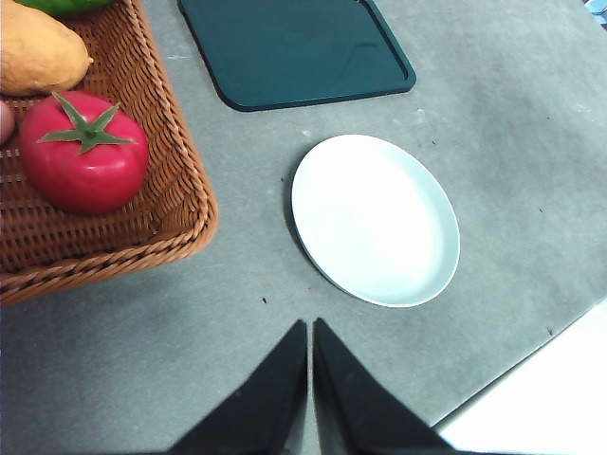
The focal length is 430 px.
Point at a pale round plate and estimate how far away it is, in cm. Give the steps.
Position in the image: (374, 220)
Endpoints: (307, 153), (443, 289)
Size in pixels = √((443 - 307)² + (289 - 153)²) = 192 px
Physical size ≈ 18.9 cm
Depth = focal length × physical size / size in pixels = 430 × 18.9 / 192 = 42.3 cm
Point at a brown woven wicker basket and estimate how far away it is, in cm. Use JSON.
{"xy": [179, 205], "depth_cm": 32.2}
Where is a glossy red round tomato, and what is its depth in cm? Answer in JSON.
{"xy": [84, 153], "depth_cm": 27.0}
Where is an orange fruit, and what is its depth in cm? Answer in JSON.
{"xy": [38, 53], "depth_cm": 30.5}
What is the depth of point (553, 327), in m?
0.478
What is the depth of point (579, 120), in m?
0.695
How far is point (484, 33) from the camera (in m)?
0.692
